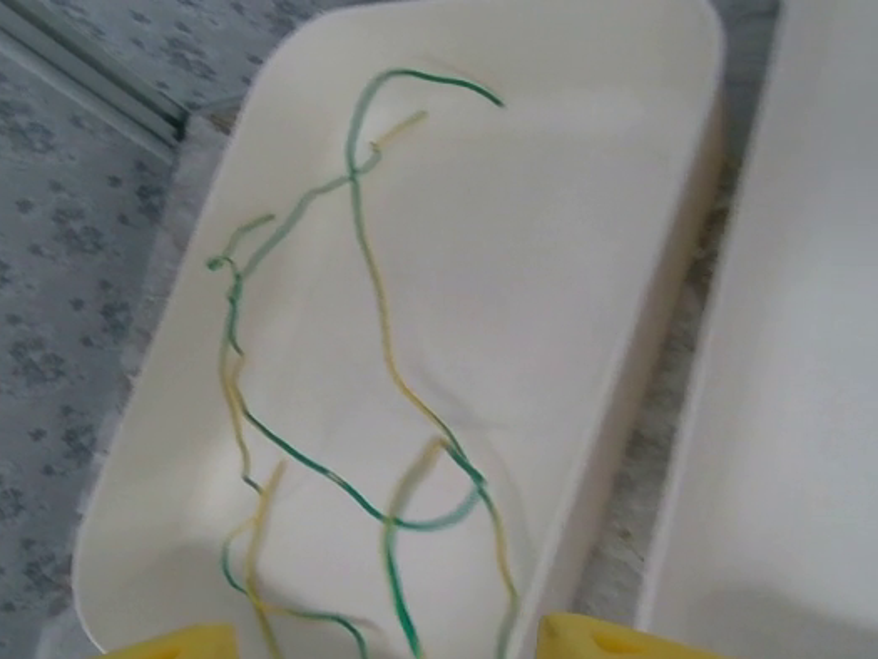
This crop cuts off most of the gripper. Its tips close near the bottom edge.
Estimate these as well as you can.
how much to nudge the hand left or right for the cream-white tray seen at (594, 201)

About 10.7 cm to the right, I think.

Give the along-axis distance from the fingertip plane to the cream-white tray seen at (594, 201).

About 26.3 cm along the axis.

